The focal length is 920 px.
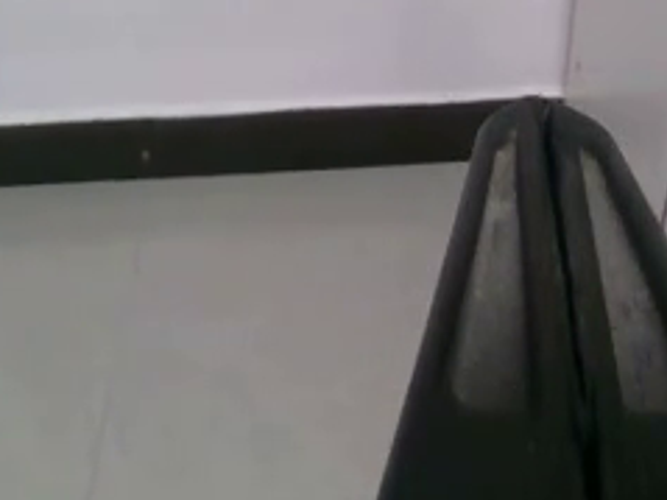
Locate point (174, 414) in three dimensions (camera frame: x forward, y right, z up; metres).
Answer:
(0.635, -0.103, -0.107)

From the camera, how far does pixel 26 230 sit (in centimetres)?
73.3

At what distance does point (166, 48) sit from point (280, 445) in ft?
0.95

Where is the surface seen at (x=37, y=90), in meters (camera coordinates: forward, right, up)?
(0.696, -0.214, 0.118)

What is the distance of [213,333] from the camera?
669 millimetres

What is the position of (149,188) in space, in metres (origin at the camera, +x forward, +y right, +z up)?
(0.748, -0.144, 0.050)

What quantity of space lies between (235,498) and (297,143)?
0.27 metres

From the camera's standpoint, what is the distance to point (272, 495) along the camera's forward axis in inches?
23.49

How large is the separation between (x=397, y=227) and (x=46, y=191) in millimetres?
277

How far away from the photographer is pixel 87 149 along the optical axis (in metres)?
0.72

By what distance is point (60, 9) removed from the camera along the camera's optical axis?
2.134 feet

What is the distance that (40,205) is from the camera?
744 mm

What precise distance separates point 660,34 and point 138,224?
1.399 feet

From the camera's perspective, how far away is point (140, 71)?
685 mm

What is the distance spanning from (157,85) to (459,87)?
0.740 ft

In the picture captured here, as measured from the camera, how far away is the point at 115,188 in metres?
0.75

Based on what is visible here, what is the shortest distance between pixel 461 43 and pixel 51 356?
365 millimetres

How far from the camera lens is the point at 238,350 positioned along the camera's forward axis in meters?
0.66
